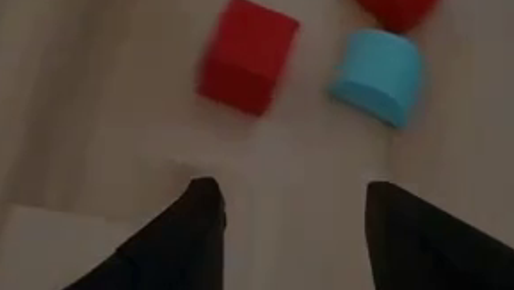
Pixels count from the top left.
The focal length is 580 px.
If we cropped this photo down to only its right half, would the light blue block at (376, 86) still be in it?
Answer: Yes
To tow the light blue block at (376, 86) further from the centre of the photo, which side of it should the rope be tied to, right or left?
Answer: Right
